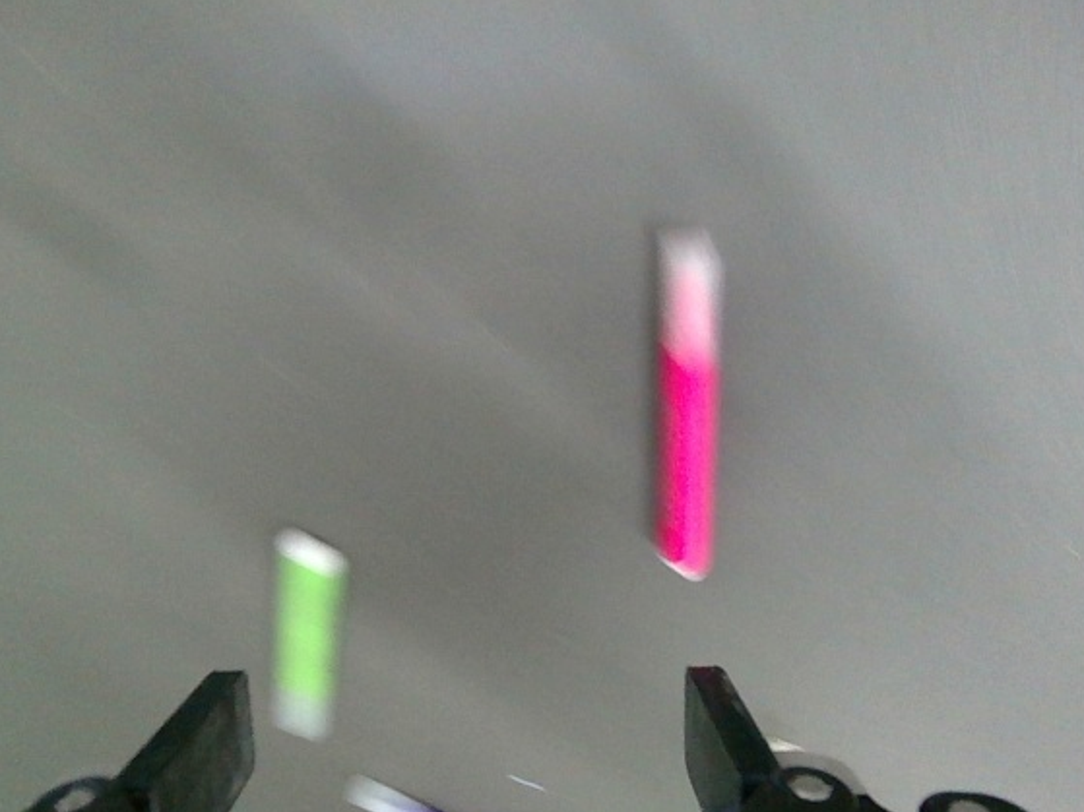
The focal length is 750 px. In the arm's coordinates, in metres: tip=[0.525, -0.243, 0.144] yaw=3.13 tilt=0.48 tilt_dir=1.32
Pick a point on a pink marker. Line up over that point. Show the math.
Pink marker: pixel (691, 270)
Spot straight below the gripper: (530, 414)
Gap right in the picture ≈ 0.052 m
Gap up in the picture ≈ 0.058 m
Picture right, in the arm's axes = (cos(yaw), sin(yaw)) = (cos(3.13), sin(3.13)) = (-1.000, 0.012)
Picture up, in the arm's axes = (-sin(yaw), cos(yaw)) = (-0.012, -1.000)
Move = gap right × picture right + gap up × picture up = 0.052 × (-1.000, 0.012) + 0.058 × (-0.012, -1.000) = (-0.053, -0.057) m
Goal = tip + move = (0.525, -0.243) + (-0.053, -0.057) = (0.472, -0.300) m
Distance to move = √((-0.053)² + (-0.057)²) = 0.078 m
Already lined up (within 0.02 m)? 0.078 ≥ 0.02, so no
